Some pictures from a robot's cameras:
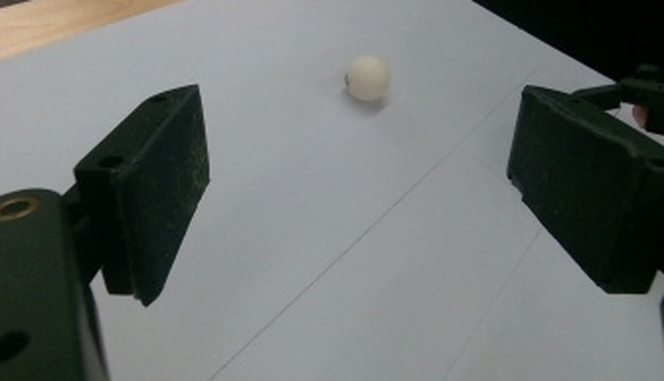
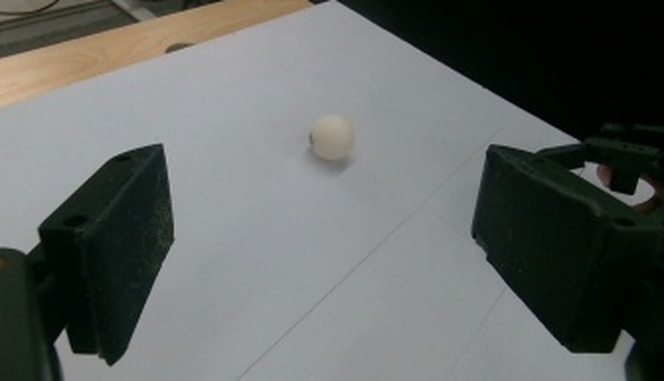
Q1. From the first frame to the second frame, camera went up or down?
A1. up

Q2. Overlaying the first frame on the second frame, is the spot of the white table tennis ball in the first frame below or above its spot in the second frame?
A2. above

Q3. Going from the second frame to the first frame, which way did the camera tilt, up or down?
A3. down

